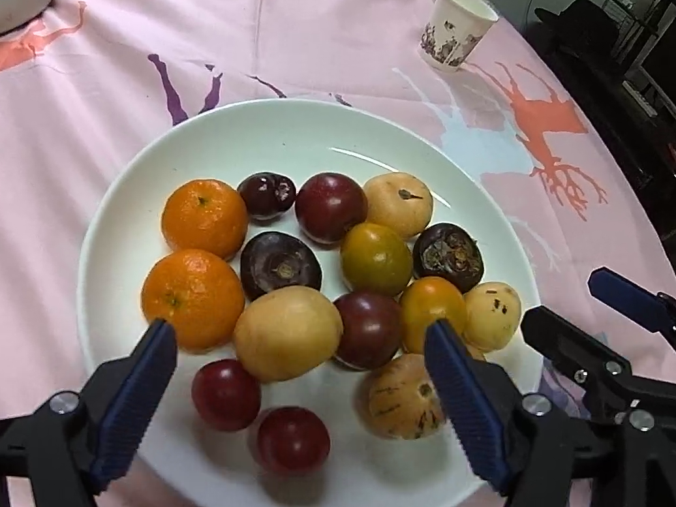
- What would you say the width of the dark fruit seen at <329, 201> is?
- 3.8 cm
- which one closer to camera, the white plate seen at <376, 487> or the dark fruit seen at <329, 201>?
- The white plate
- How far back from the lens is the tan round fruit seen at <398, 199>?
- 22.9 cm
